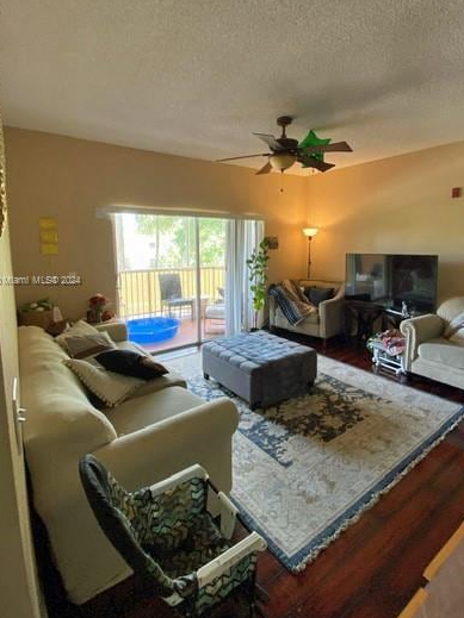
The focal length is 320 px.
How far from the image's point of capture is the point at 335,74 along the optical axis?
6.46ft

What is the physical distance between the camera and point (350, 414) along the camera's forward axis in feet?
9.12

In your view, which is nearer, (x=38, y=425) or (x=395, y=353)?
(x=38, y=425)

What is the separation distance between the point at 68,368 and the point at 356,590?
6.00 feet

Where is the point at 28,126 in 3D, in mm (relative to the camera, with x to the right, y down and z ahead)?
(-1934, -1741, 2886)

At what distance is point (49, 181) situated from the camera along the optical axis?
3.13 meters

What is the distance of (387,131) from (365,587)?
11.6 ft

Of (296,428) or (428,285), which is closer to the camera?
(296,428)

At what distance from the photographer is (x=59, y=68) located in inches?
73.2

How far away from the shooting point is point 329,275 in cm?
523

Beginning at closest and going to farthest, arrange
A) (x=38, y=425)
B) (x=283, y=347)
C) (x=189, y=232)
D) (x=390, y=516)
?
(x=38, y=425) → (x=390, y=516) → (x=283, y=347) → (x=189, y=232)

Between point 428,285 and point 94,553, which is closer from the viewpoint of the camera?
point 94,553

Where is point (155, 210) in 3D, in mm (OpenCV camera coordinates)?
(-931, -1225, 3813)

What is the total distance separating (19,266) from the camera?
10.2 feet

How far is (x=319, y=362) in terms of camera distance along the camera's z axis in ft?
12.8

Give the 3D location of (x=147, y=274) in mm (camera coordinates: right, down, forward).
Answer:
(-1339, -575, 5035)

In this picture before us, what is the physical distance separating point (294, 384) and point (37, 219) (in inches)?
116

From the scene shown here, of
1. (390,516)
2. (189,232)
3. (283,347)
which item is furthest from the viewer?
(189,232)

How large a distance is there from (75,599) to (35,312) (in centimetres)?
234

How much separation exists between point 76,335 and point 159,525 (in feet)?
5.68

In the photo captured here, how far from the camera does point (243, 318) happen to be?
498cm

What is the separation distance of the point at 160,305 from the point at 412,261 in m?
3.64

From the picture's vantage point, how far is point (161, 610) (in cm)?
144
